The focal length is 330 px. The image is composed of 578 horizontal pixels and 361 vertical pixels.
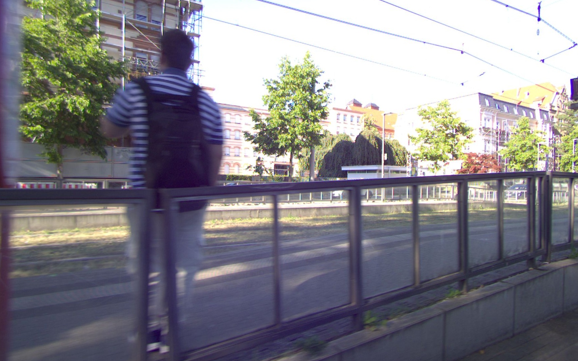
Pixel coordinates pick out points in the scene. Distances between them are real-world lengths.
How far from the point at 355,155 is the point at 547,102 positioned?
62.9 metres

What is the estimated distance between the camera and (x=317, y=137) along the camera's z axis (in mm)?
27195

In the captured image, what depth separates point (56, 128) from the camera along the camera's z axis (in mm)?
18403

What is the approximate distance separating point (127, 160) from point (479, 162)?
5867 cm

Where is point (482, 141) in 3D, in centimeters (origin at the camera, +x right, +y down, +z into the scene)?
(3707, -720, 6469)

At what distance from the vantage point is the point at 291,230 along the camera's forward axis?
8582mm

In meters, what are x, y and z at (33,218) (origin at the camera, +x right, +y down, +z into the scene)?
(-6.35, 0.90, 8.16)

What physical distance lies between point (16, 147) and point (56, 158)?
314cm

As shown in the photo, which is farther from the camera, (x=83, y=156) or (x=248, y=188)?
(x=83, y=156)

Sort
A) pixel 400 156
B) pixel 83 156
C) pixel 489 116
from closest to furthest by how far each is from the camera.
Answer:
pixel 83 156 → pixel 400 156 → pixel 489 116

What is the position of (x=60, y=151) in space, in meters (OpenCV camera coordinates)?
(-14.13, -1.75, 20.37)

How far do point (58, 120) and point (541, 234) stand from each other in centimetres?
2048

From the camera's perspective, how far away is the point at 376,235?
15.7 feet

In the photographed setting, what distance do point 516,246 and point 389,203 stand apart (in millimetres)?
11635

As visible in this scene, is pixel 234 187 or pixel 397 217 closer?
pixel 234 187

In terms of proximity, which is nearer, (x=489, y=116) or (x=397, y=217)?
(x=397, y=217)

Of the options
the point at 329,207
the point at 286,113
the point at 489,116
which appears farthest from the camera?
the point at 489,116

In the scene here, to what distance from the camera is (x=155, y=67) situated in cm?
179

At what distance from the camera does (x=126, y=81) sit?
5.44 feet

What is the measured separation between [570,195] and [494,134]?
74.5 metres

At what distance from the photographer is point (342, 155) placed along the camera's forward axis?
162 feet

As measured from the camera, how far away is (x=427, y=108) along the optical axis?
35.9 metres

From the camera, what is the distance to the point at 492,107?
215 ft
